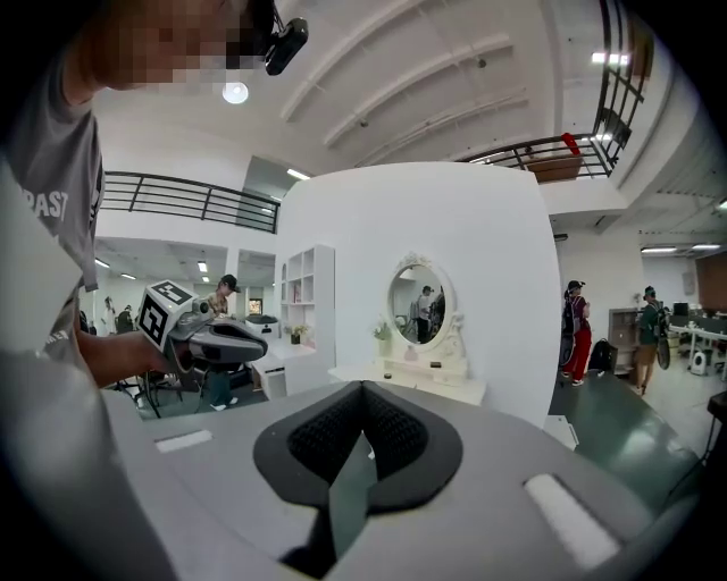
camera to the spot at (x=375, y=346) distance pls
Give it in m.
It's roughly 1.365 metres from the lens.
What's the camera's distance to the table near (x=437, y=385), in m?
About 0.918 metres from the camera.
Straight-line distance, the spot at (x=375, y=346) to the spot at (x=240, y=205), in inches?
approx 152.3 inches
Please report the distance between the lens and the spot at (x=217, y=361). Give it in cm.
16.2 centimetres.
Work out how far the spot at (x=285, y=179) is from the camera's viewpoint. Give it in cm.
About 397.7 centimetres.
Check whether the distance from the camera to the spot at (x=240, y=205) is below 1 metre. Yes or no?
no
